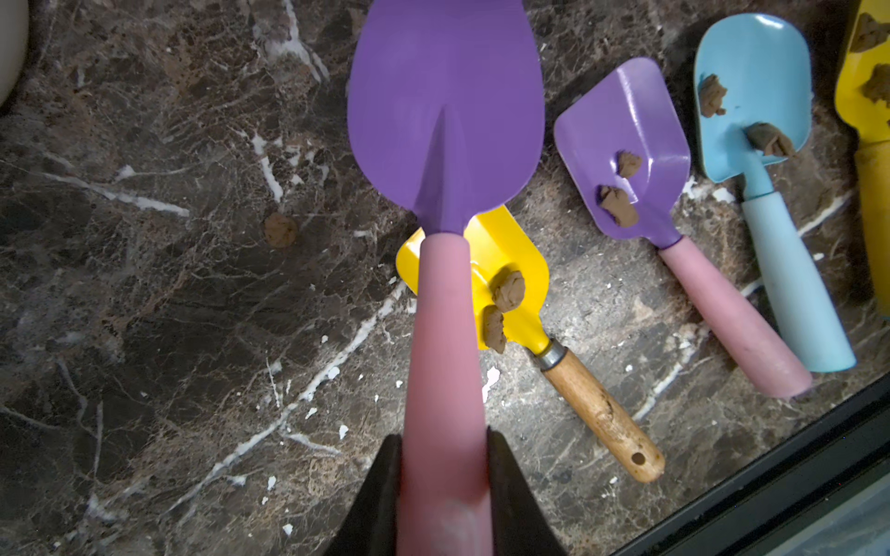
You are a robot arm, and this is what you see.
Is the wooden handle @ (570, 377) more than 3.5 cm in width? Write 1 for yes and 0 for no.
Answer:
0
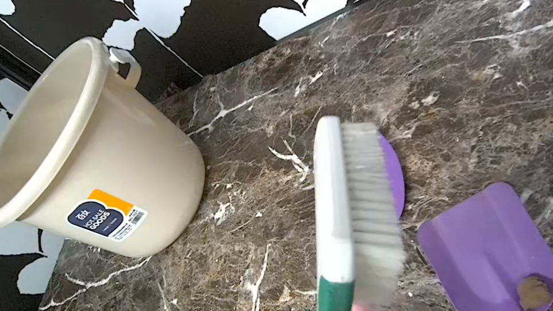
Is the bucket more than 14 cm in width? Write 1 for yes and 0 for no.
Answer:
1
